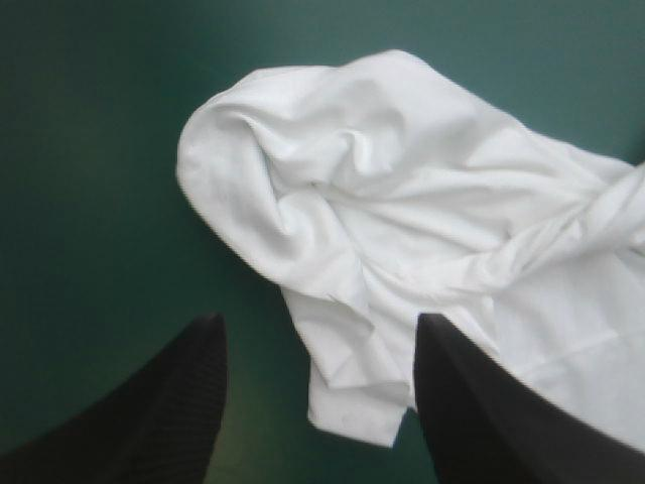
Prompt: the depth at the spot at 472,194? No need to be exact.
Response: 318 millimetres

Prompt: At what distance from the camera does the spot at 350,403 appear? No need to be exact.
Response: 303 millimetres

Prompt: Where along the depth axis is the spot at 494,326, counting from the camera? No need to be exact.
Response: 307 millimetres

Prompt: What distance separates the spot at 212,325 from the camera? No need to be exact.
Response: 107 millimetres

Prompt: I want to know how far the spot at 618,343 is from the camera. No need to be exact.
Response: 299 millimetres

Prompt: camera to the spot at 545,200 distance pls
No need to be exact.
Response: 314 millimetres

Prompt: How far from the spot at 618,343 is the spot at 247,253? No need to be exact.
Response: 230 millimetres

